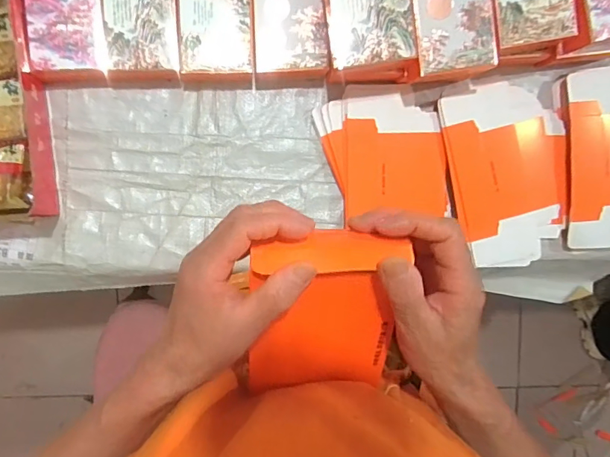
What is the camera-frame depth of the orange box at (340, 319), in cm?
29.5
